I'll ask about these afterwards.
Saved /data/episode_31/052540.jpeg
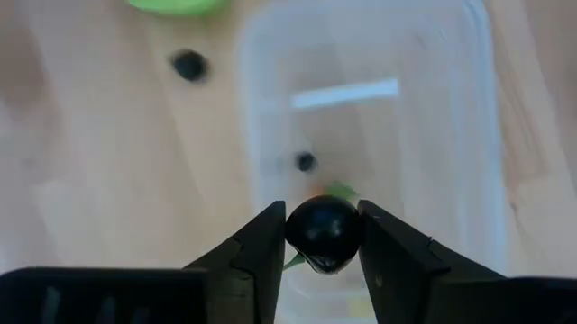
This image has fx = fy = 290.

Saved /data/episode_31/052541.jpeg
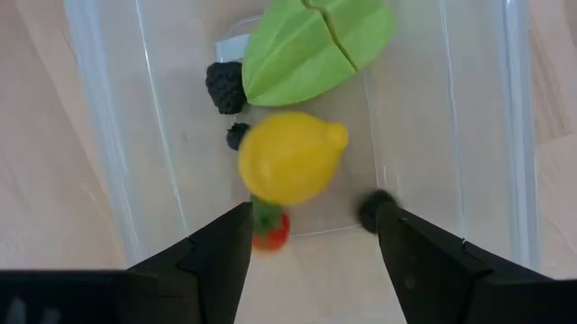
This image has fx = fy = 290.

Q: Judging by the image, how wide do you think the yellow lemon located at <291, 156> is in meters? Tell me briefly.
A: About 0.046m.
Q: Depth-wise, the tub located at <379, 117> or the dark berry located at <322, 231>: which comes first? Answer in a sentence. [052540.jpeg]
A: The dark berry is the nearer one.
